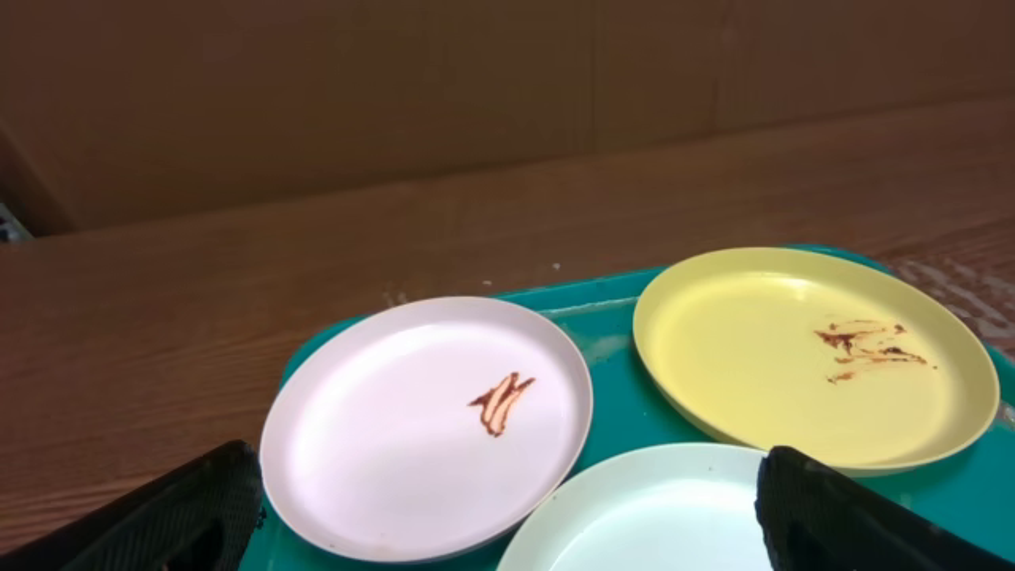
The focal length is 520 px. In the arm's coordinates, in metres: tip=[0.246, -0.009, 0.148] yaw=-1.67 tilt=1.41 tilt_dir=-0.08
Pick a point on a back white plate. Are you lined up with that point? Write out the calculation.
Back white plate: pixel (424, 427)
Where the gripper would land if lowered straight down: below the image
Gap right in the image ≈ -0.064 m
Gap up in the image ≈ 0.139 m
Image right, in the arm's axes = (cos(yaw), sin(yaw)) = (cos(-1.67), sin(-1.67)) = (-0.099, -0.995)
Image up, in the arm's axes = (-sin(yaw), cos(yaw)) = (0.995, -0.099)
Move = gap right × image right + gap up × image up = -0.064 × (-0.099, -0.995) + 0.139 × (0.995, -0.099) = (0.145, 0.050) m
Target = tip + move = (0.246, -0.009) + (0.145, 0.050) = (0.391, 0.041) m
Distance to move = √(0.145² + 0.050²) = 0.153 m
Lined up (within 0.02 m)? 0.153 ≥ 0.02, so no
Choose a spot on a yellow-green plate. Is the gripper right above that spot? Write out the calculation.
Yellow-green plate: pixel (814, 356)
Where the gripper would land if lowered straight down: below the image
Gap right in the image ≈ 0.175 m
Gap up in the image ≈ 0.174 m
Image right, in the arm's axes = (cos(yaw), sin(yaw)) = (cos(-1.67), sin(-1.67)) = (-0.099, -0.995)
Image up, in the arm's axes = (-sin(yaw), cos(yaw)) = (0.995, -0.099)
Move = gap right × image right + gap up × image up = 0.175 × (-0.099, -0.995) + 0.174 × (0.995, -0.099) = (0.156, -0.191) m
Target = tip + move = (0.246, -0.009) + (0.156, -0.191) = (0.402, -0.200) m
Distance to move = √(0.156² + (-0.191)²) = 0.247 m
Lined up (within 0.02 m)? 0.247 ≥ 0.02, so no
